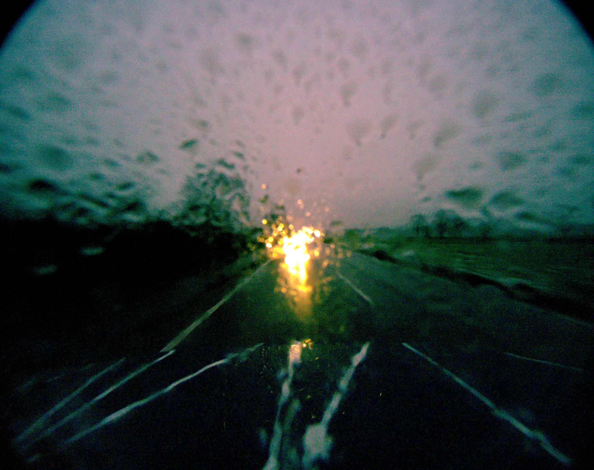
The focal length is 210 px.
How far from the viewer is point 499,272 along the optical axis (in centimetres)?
1353

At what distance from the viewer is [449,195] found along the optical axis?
207cm

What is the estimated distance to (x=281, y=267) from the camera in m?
10.8

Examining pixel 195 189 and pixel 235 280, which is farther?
pixel 195 189

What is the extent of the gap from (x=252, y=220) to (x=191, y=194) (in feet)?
27.4

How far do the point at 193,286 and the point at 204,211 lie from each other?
18420mm

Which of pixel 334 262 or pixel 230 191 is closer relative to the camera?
pixel 334 262

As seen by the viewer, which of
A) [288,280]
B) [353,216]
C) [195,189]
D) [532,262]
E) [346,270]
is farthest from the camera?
[195,189]

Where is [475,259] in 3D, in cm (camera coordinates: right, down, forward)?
(1707, 217, 2003)

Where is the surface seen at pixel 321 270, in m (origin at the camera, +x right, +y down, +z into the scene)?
(1.08, 1.55, 9.67)

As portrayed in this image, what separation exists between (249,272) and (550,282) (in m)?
15.3

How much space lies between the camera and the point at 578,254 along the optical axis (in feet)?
83.0

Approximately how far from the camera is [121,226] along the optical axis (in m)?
23.4

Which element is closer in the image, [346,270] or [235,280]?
[235,280]

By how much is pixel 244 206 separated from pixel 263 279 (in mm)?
18769

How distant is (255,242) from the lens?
30.1m

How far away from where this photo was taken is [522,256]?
74.0ft

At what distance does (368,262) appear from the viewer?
12710 mm

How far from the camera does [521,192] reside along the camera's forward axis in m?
1.69

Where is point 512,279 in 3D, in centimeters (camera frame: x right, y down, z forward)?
(1169, 230, 1140)

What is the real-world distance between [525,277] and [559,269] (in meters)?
5.71

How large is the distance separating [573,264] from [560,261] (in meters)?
1.76

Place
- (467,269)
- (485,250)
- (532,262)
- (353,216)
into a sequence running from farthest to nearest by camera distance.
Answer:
(485,250) > (532,262) > (467,269) > (353,216)
